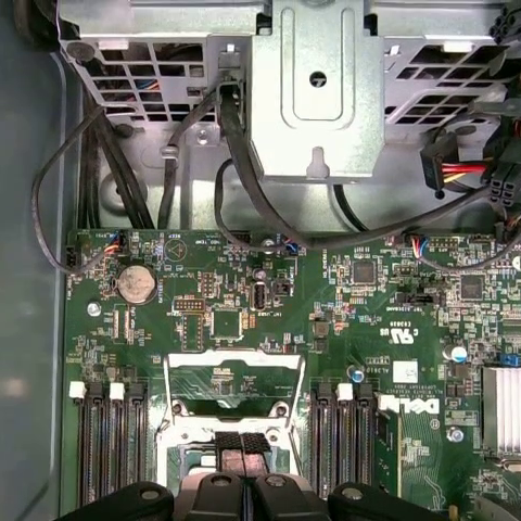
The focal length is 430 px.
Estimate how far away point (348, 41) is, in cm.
15.5
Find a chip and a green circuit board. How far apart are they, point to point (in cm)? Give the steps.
Chip: at (363, 268), depth: about 23.2 cm
Green circuit board: at (365, 315), depth: about 23.1 cm
Offset in the image plane: about 2.5 cm
Depth offset = 23.2 - 23.1 = 0.1 cm
Distance = sqrt(offset in the image plane^2 + depth offset^2) = sqrt(2.5^2 + 0.1^2) = 2.5 cm
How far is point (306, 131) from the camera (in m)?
0.154
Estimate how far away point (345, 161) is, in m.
0.154
